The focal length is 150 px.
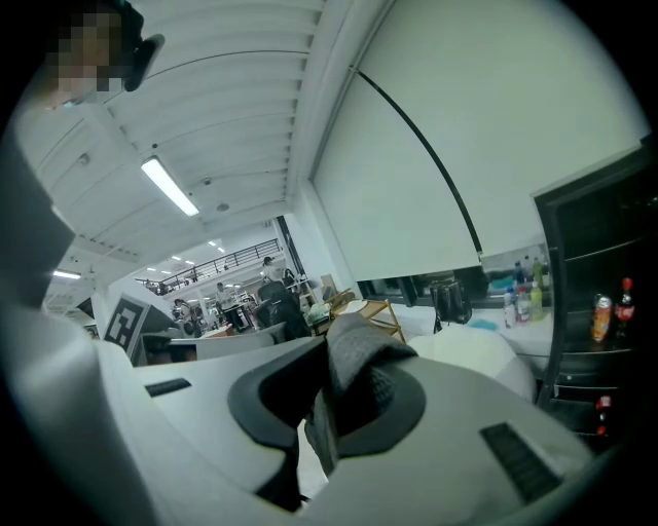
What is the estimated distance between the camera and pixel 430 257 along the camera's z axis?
1.040m

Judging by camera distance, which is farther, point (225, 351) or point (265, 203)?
point (265, 203)

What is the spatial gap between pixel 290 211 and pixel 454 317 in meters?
3.347

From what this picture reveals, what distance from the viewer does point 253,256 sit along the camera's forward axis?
4407 millimetres

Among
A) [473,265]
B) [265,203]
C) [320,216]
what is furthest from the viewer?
[265,203]

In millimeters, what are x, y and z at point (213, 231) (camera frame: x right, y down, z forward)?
(-2436, -599, 2761)

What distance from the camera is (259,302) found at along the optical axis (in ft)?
5.007

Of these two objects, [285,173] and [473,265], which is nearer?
[473,265]

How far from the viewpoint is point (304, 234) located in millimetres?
3091

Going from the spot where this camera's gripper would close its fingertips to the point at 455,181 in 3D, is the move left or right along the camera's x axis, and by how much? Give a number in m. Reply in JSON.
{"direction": "right", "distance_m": 0.724}

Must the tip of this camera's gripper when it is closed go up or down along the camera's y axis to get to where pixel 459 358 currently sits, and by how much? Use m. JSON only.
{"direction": "down", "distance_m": 0.443}

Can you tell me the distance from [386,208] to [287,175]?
6.713 feet

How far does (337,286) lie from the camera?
248.4 cm

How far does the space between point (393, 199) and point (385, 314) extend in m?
1.178

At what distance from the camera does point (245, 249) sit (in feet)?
14.374

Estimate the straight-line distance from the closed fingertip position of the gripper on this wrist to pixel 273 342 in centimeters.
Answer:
6.7

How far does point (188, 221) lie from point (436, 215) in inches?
144.50

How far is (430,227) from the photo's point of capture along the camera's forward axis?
0.963 m

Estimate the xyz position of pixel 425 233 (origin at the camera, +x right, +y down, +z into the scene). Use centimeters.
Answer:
(68.3, -19.4, 101.7)

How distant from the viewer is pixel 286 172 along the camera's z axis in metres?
2.425

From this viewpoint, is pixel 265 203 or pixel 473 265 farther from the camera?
pixel 265 203

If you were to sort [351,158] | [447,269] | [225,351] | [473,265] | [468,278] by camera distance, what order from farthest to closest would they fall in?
[351,158]
[468,278]
[447,269]
[473,265]
[225,351]

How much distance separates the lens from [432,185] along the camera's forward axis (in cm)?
83.2

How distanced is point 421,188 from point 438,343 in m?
0.998

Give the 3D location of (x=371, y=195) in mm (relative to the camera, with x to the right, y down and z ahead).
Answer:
(384, -608, 1371)

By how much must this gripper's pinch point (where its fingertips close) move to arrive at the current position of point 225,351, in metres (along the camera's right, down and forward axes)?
(-0.089, 0.031, 0.008)

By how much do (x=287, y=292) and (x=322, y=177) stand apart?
1.639m
